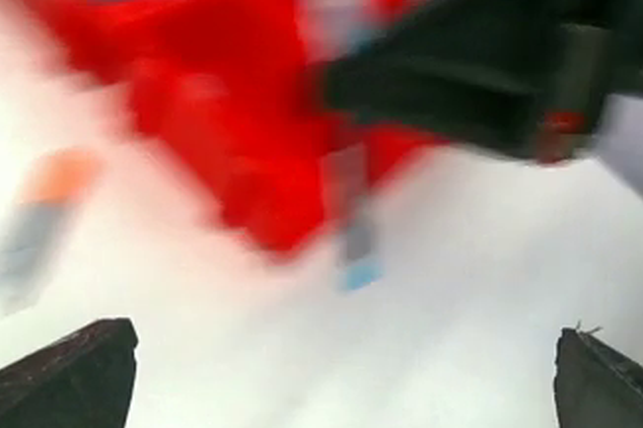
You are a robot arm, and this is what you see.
1. Could you tell me how far to the left or right the orange-capped stick near <58, 186> is from the fingers (cm)? A rough figure will do.
left: 19
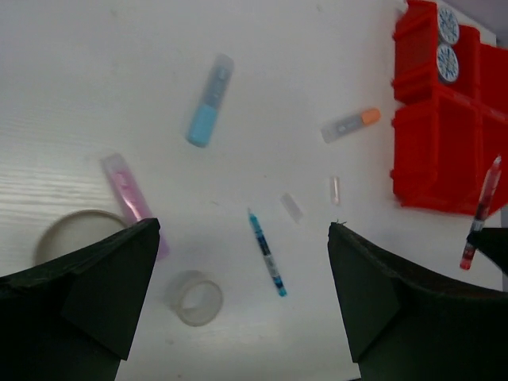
2. Could you tell me how far to the left or right the orange-capped stick is from the fingers (cm)? A rough figure will do.
right: 12
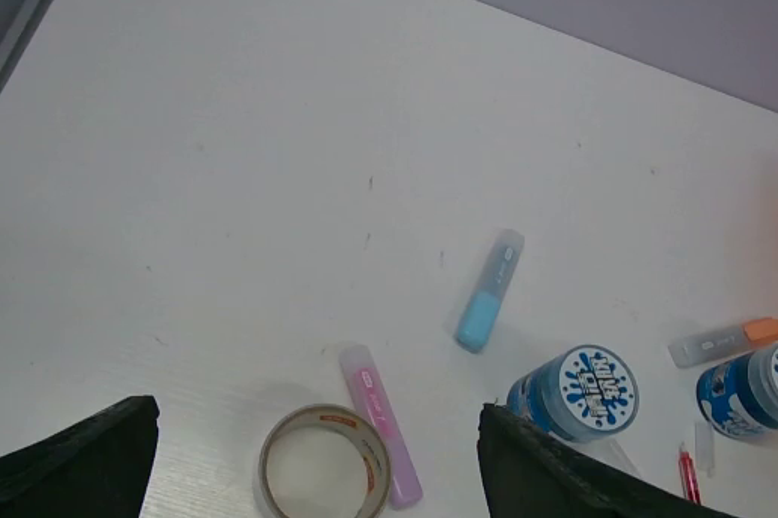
3. Could you tell me how far to the left or right the red pen is from the fingers (cm)? A rough figure will do.
right: 29
